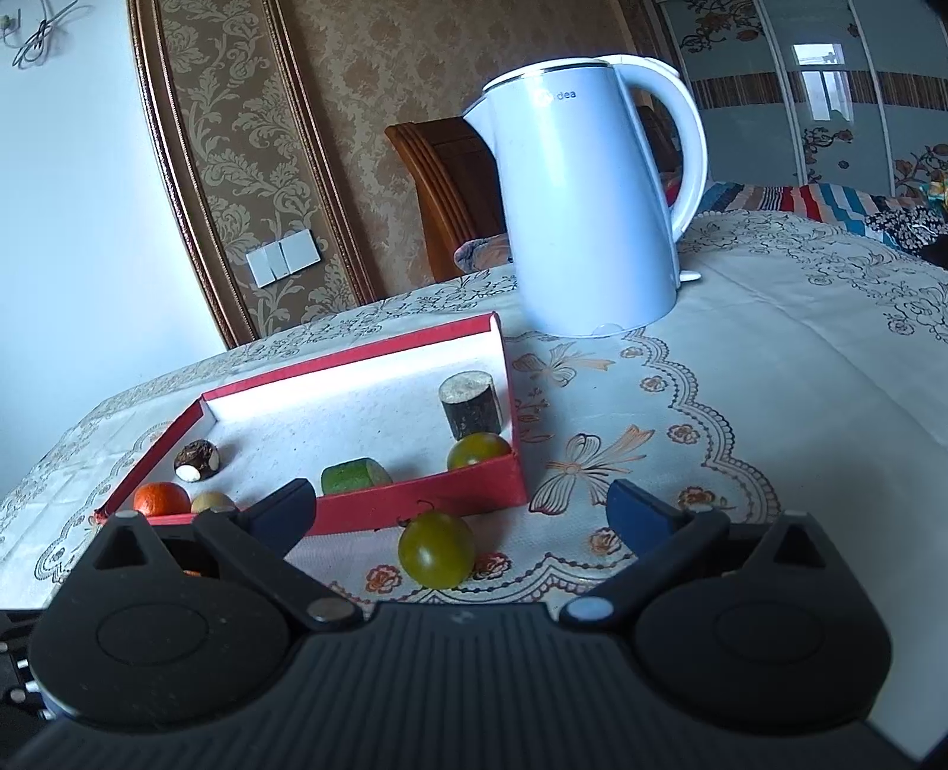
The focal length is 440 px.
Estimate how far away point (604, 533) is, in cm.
17.9
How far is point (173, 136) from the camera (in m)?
0.742
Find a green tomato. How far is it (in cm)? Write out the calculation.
Location: (436, 544)
Opposite edges: (400, 536), (473, 564)
Size in the image = √((473 − 400)² + (564 − 536)²) = 78 px
Physical size ≈ 3.2 cm
Depth = focal length × physical size / size in the image = 440 × 3.2 / 78 = 18.1 cm
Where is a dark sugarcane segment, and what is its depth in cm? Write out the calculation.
Location: (468, 397)
Opposite edges: (444, 408), (497, 400)
Size in the image = √((497 − 444)² + (408 − 400)²) = 54 px
Physical size ≈ 3.2 cm
Depth = focal length × physical size / size in the image = 440 × 3.2 / 54 = 26.1 cm
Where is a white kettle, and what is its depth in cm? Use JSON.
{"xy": [593, 231], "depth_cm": 32.6}
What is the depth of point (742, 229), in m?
0.518
